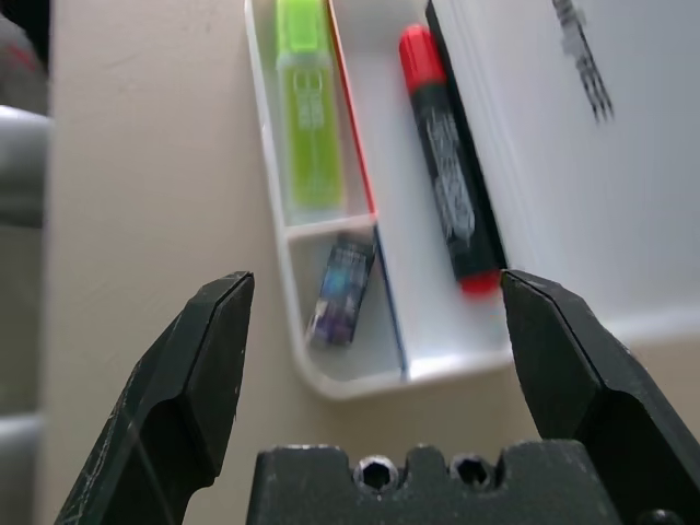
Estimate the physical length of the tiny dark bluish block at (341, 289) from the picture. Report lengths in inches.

around 1.7 inches

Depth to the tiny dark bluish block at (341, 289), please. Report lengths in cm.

Around 16.2 centimetres.

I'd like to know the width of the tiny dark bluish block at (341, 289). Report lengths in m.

Something like 0.017 metres.

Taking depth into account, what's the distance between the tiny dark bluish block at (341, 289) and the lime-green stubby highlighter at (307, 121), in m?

Close to 0.073 metres.

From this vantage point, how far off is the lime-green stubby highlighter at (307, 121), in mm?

About 181 millimetres from the camera.

